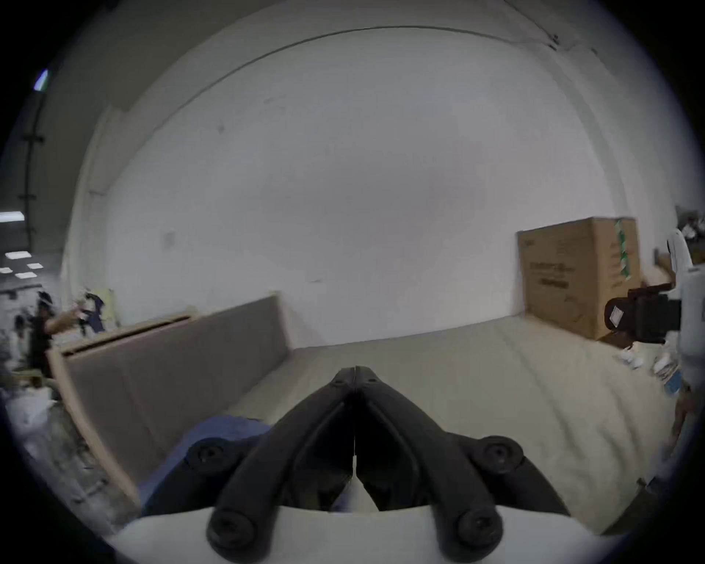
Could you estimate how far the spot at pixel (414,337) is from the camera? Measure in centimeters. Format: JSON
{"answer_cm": 108.6}

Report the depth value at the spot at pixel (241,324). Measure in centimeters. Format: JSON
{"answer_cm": 83.7}

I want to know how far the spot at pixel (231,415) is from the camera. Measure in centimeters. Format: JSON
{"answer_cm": 56.3}

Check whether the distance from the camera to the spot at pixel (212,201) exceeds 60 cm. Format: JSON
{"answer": true}

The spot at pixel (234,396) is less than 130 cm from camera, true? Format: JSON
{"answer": true}

